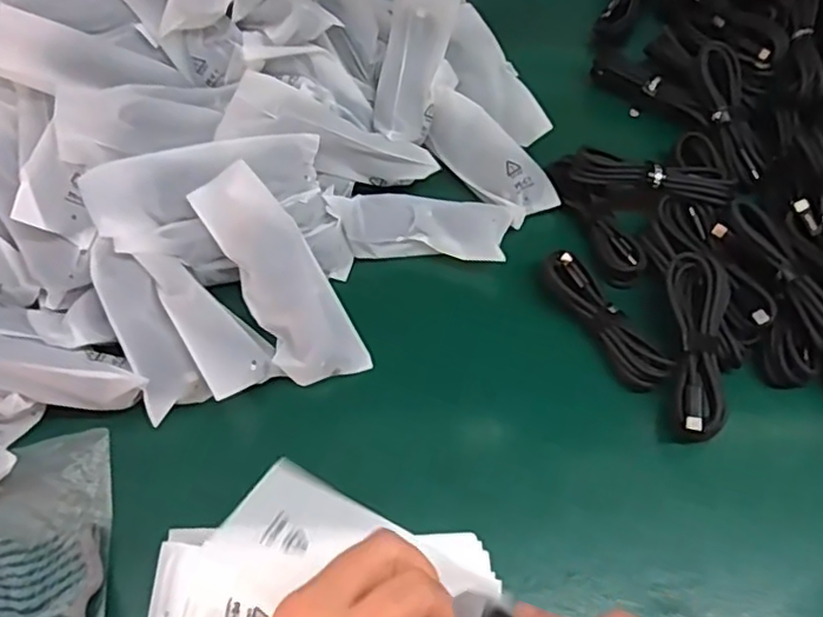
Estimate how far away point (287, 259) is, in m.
0.423
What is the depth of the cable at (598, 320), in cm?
43.7
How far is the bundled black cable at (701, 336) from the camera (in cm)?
40.3
